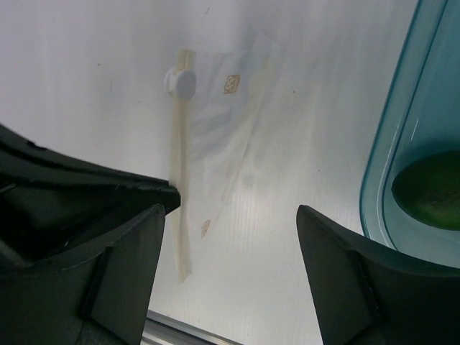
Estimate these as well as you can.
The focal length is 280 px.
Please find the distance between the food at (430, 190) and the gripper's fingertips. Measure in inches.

6.0 inches

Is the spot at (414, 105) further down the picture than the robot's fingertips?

no

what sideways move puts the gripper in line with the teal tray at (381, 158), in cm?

13.8 centimeters right

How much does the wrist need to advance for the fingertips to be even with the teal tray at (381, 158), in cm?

9.5 centimeters

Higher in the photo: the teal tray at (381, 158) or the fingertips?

the teal tray at (381, 158)

